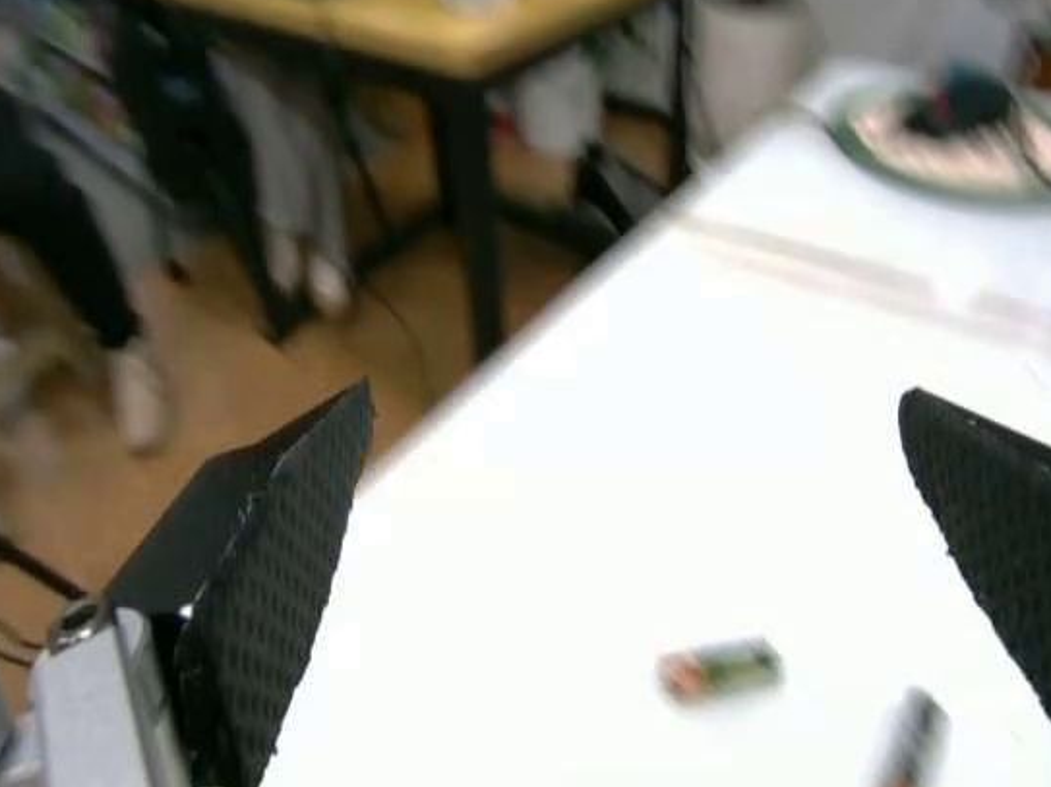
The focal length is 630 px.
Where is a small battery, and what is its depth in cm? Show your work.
Location: (695, 675)
Edge pixels: (662, 681), (778, 658)
Span in the image = √((778 − 662)² + (681 − 658)²) = 118 px
Actual span ≈ 4.9 cm
Depth = focal length × actual span / span in the image = 630 × 4.9 / 118 = 26.2 cm
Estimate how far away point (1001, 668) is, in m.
0.252
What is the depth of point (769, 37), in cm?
197.8
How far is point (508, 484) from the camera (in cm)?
33.1
